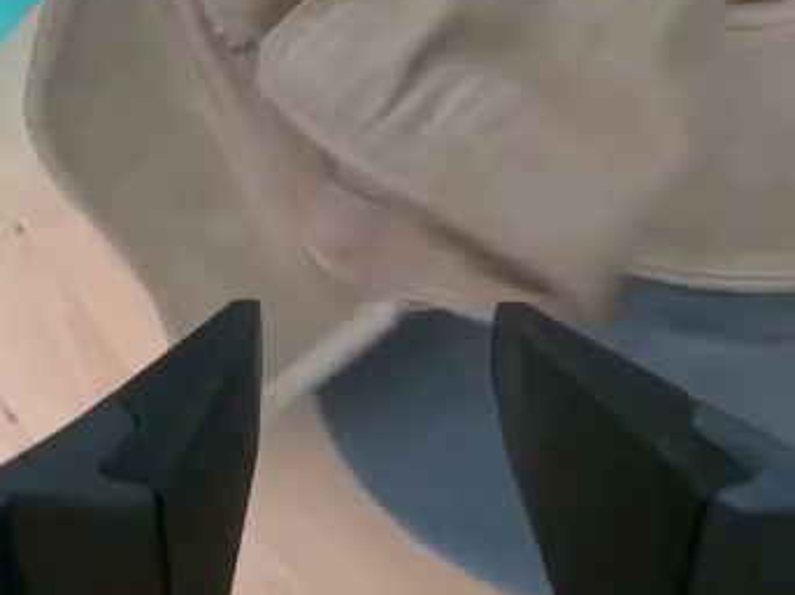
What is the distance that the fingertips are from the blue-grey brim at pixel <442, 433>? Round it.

It's 0.09 m.

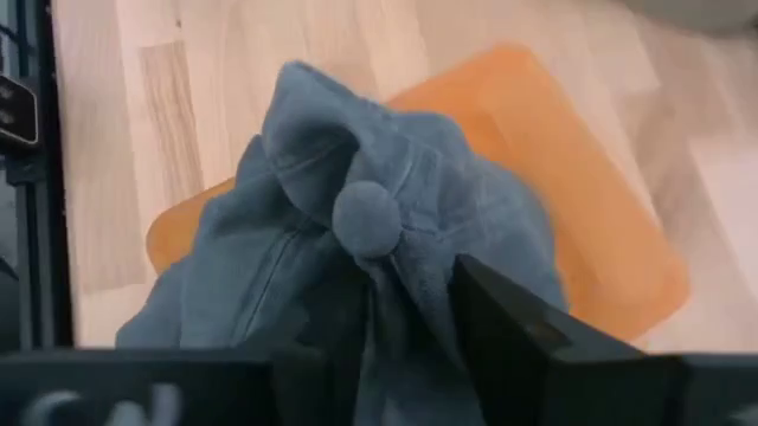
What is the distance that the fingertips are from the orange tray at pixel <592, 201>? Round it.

It's 0.25 m.

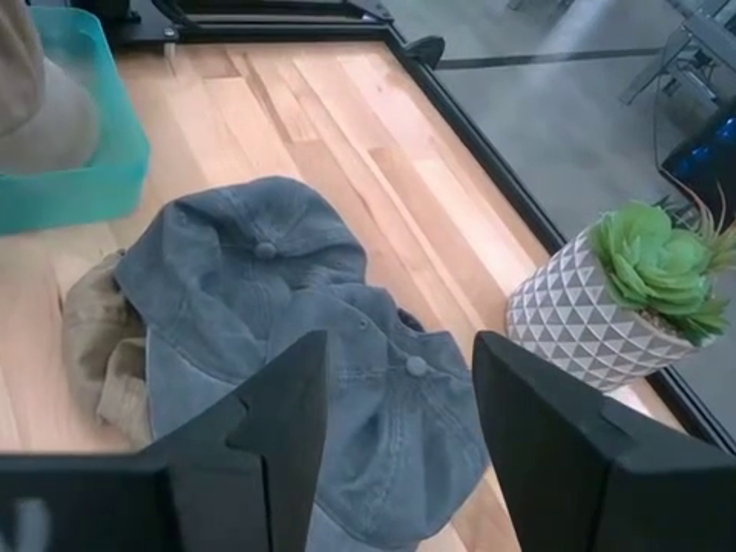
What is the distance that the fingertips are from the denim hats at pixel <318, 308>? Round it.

It's 0.22 m.

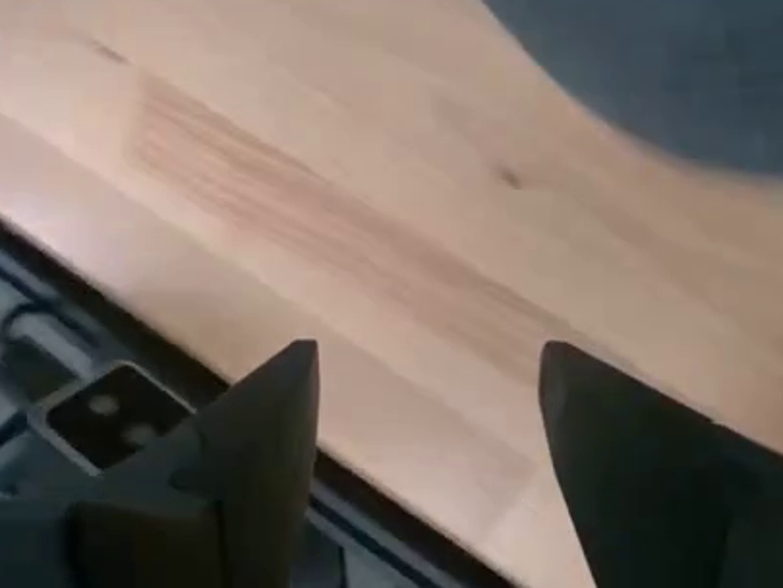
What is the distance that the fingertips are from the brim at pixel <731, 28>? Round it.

It's 0.11 m.

